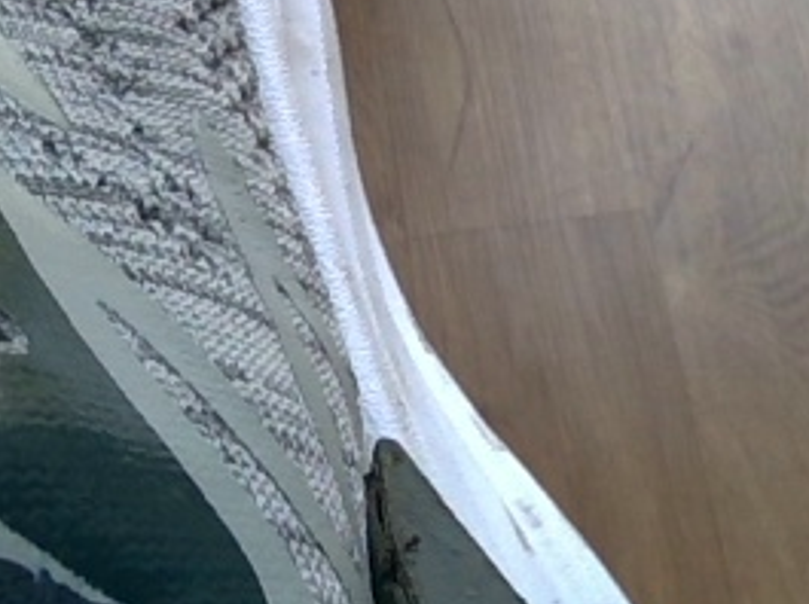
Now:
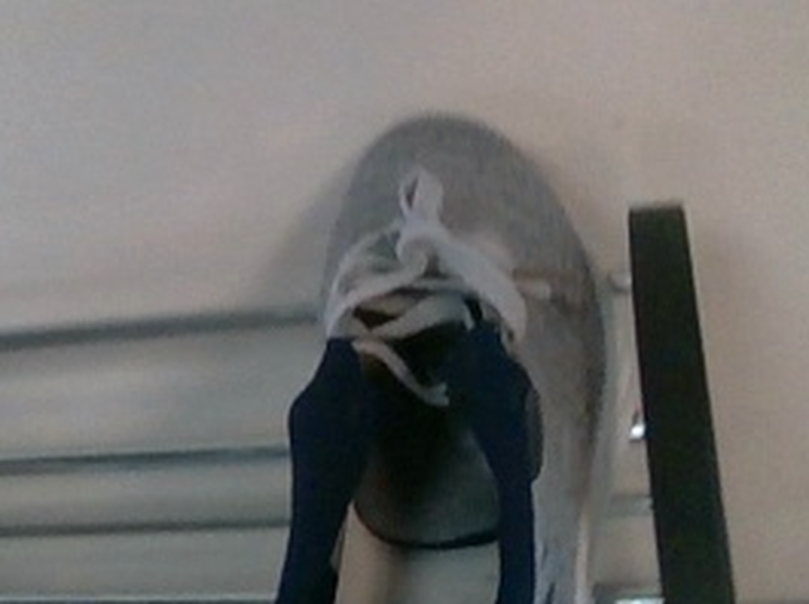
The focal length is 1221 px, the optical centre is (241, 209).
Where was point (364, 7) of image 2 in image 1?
out of view
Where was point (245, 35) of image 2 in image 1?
out of view
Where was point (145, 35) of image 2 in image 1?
out of view
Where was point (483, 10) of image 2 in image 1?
out of view
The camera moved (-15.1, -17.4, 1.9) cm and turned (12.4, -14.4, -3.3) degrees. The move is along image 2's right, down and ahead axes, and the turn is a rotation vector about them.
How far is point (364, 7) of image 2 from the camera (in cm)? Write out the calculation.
Same point in image 1: out of view, so can't triangulate
Depth ≈ 39.5 cm
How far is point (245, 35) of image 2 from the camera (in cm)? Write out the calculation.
Same point in image 1: out of view, so can't triangulate
Depth ≈ 40.8 cm
